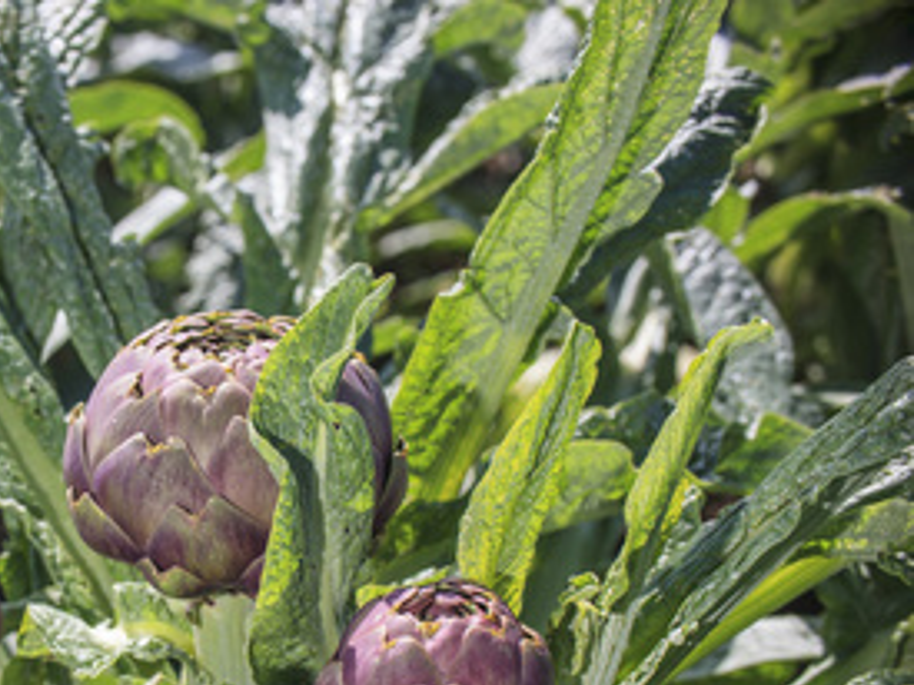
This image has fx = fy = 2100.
The artichoke at (197, 453) from the dark green leaf at (314, 493), distance (inches)?
Answer: 1.5 inches
Could you tell me whether the artichoke at (197, 453) would fit into a gap 6 inches wide?
Answer: yes
